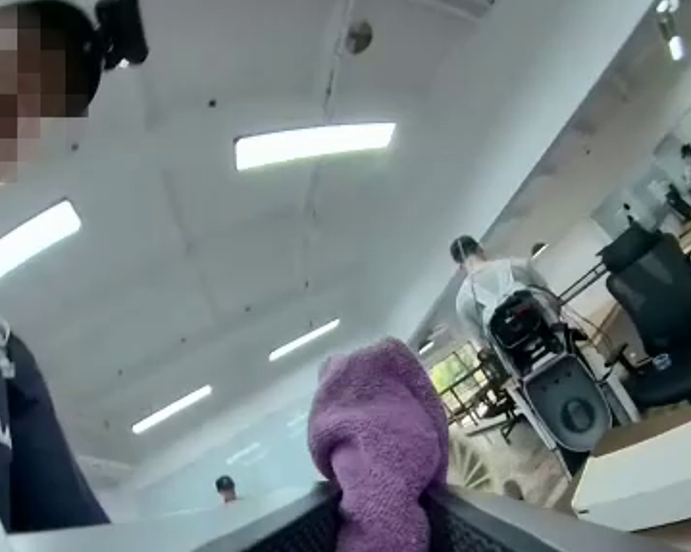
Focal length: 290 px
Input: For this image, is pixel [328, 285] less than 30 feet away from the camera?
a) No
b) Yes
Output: b)
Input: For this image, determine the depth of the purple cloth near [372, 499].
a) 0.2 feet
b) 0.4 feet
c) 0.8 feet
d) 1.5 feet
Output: a)
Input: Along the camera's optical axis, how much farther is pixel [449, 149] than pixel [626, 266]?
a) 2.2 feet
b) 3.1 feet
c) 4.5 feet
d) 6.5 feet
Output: d)
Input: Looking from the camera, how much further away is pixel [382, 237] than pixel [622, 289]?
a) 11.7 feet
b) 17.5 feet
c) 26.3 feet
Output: a)
